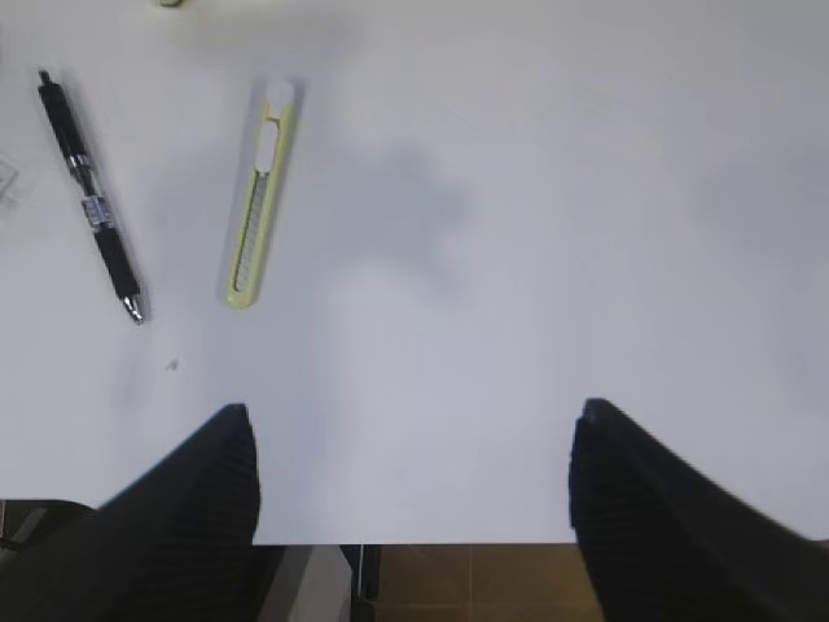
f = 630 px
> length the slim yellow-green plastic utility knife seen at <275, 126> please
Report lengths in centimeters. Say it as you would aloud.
Twelve centimetres.
